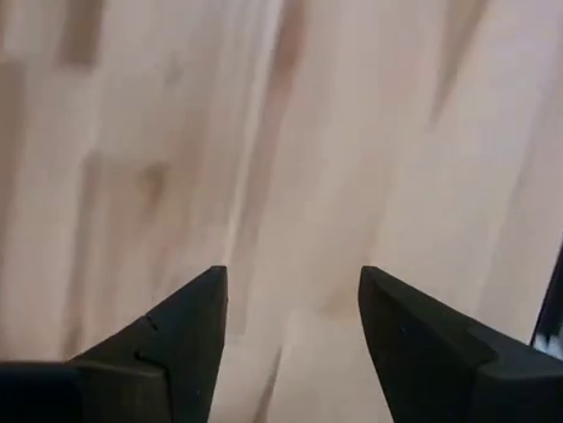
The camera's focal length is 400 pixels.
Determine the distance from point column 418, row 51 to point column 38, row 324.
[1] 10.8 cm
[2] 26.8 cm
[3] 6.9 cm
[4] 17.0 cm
2
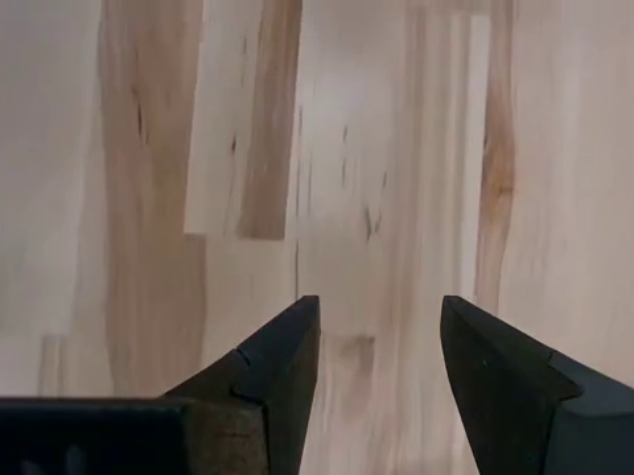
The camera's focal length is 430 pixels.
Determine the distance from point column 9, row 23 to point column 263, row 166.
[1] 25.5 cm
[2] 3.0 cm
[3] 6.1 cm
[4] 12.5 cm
4
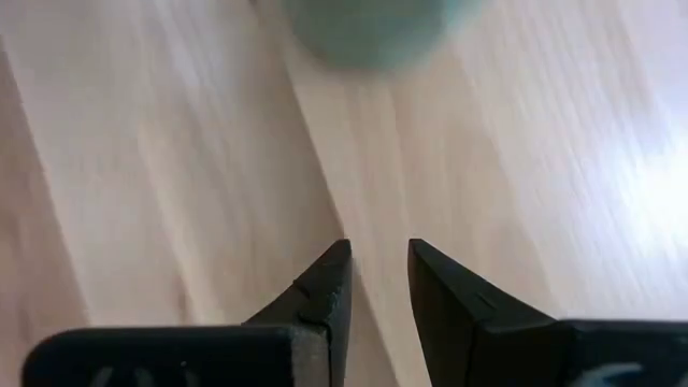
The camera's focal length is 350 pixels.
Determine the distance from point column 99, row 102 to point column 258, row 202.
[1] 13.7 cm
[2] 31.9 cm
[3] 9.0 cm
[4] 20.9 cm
3
